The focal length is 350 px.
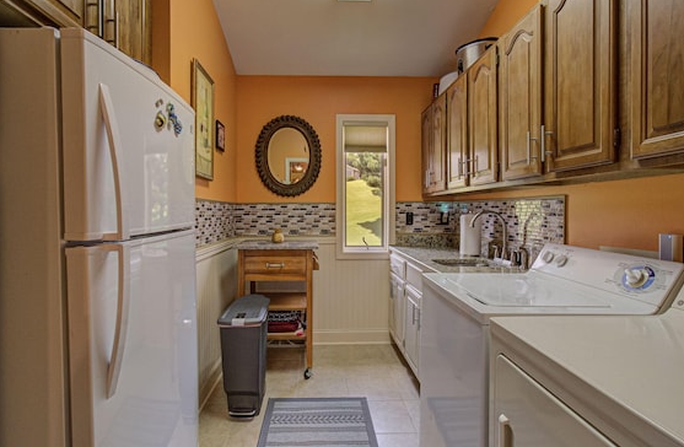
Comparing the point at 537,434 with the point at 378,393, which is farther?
the point at 378,393

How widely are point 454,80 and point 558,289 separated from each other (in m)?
1.75

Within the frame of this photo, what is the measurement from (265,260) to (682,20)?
2400mm

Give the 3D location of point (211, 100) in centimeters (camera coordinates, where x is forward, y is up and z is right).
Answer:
(243, 87, -92)

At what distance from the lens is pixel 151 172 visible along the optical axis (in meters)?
1.12

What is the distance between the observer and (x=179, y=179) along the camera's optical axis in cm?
138

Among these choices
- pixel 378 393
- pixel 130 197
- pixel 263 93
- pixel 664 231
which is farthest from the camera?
pixel 263 93

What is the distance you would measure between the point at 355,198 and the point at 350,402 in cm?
188

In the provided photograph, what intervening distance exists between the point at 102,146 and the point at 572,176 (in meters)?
1.59

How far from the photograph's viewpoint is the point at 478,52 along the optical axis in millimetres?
2366

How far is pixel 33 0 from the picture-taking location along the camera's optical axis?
37.1 inches

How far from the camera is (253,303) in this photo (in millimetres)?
2378

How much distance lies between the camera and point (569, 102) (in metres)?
1.35

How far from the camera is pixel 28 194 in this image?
814mm

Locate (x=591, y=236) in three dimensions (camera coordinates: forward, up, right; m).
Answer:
(1.68, -0.06, 1.16)

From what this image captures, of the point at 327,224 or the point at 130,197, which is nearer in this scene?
the point at 130,197

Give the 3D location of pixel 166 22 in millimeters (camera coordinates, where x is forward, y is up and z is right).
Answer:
(1773, 1038, -910)

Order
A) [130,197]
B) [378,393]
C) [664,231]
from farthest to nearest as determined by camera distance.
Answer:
1. [378,393]
2. [664,231]
3. [130,197]

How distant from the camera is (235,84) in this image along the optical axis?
3.23m

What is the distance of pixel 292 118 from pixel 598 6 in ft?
8.17

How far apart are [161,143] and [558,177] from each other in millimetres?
1537

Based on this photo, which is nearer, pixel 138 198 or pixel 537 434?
pixel 537 434

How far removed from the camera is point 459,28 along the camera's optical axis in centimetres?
286
